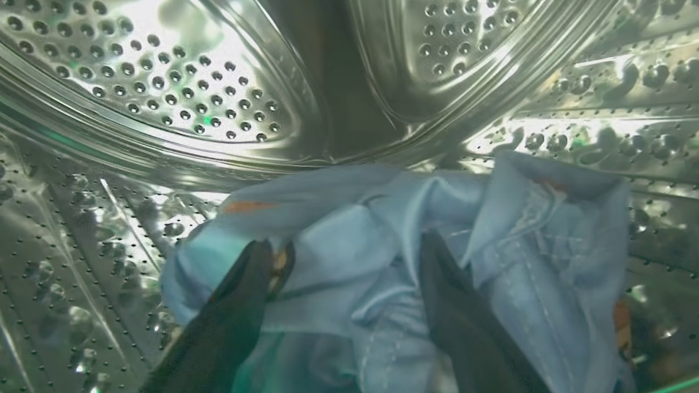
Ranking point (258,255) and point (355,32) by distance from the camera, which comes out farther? Point (355,32).
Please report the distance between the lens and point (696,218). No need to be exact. 18 cm.
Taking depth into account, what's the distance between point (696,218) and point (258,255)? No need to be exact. 22 cm.
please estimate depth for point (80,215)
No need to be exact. 27 cm.
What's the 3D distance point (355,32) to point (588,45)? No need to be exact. 17 cm.
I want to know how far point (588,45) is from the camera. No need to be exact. 26 cm.
